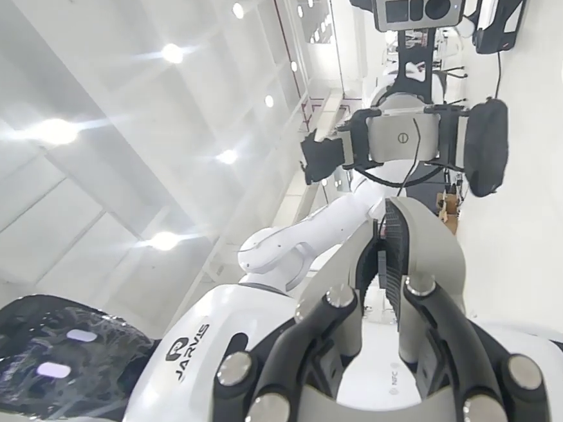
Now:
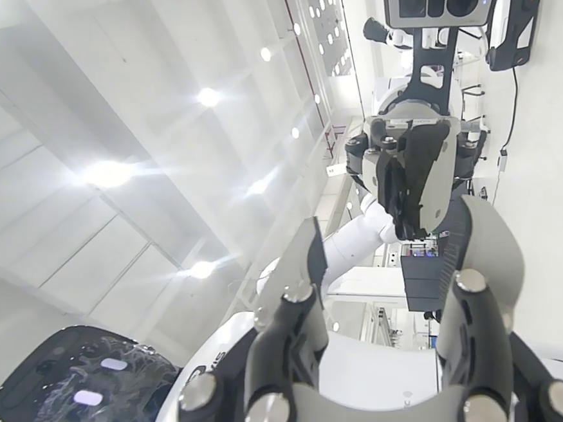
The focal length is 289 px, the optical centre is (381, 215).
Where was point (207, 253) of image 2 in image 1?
[170, 224]
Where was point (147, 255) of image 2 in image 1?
[102, 223]
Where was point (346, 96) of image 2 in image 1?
[325, 65]
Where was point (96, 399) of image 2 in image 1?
[64, 372]
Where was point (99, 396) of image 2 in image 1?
[66, 368]
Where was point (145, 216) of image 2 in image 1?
[98, 181]
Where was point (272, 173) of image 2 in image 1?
[243, 143]
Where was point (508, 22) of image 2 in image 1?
[498, 4]
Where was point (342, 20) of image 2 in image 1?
out of view
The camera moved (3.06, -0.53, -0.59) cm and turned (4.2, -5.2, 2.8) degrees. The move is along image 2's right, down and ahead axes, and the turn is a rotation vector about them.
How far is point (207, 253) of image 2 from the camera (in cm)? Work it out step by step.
Match in image 1: (170, 224)
Lens distortion: small
With the camera's turn undone = (170, 224) rotated by (-4.2, 5.2, -2.8) degrees = (208, 253)
Disparity in x = 208 - 207 = 1 px, too small to triangulate
Estimated depth ≈ 488.3 cm
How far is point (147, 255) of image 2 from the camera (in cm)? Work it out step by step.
Match in image 1: (102, 223)
Lens distortion: small
With the camera's turn undone = (102, 223) rotated by (-4.2, 5.2, -2.8) degrees = (148, 255)
Disparity in x = 148 - 147 = 1 px, too small to triangulate
Estimated depth ≈ 416.0 cm
